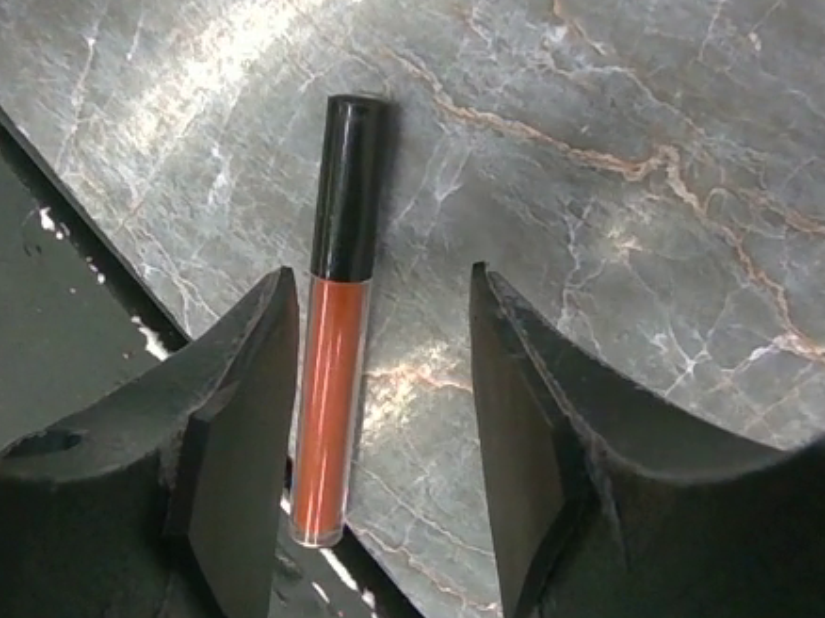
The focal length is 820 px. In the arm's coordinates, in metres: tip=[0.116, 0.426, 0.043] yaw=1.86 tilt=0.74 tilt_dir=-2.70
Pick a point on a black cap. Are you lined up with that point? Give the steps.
Black cap: pixel (358, 113)
Where the gripper would land if lowered straight down: (405, 248)
Gap right in the picture ≈ -0.008 m
Gap up in the picture ≈ 0.029 m
Picture right, in the arm's axes = (cos(yaw), sin(yaw)) = (cos(1.86), sin(1.86)) = (-0.285, 0.958)
Picture up, in the arm's axes = (-sin(yaw), cos(yaw)) = (-0.958, -0.285)
Move = gap right × picture right + gap up × picture up = -0.008 × (-0.285, 0.958) + 0.029 × (-0.958, -0.285) = (-0.026, -0.016) m
Goal = tip + move = (0.116, 0.426) + (-0.026, -0.016) = (0.090, 0.410) m
Distance to move = √((-0.026)² + (-0.016)²) = 0.031 m
Lined up (within 0.02 m)? 0.031 ≥ 0.02, so no
